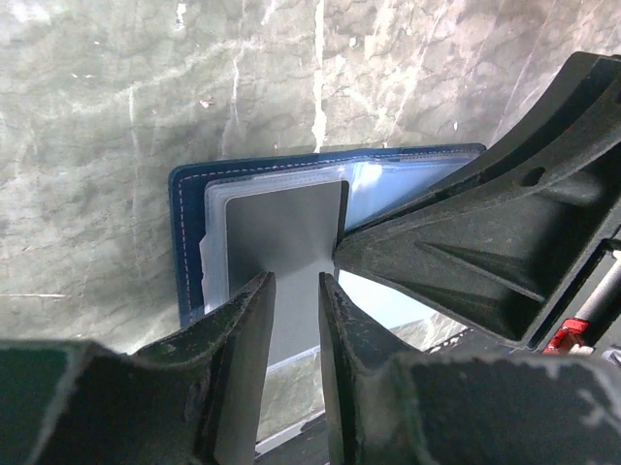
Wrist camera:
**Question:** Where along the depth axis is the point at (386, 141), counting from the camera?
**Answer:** 17.2 centimetres.

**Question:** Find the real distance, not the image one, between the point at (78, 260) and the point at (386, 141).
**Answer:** 13.1 centimetres.

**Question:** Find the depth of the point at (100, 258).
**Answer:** 12.5 centimetres.

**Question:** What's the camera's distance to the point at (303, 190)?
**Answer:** 14.8 centimetres.

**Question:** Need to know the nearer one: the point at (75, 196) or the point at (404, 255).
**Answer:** The point at (75, 196).

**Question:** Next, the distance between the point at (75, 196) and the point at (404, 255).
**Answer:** 11.7 centimetres.

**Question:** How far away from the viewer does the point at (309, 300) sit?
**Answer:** 17.8 centimetres.

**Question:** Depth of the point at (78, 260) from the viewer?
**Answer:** 12.2 centimetres.

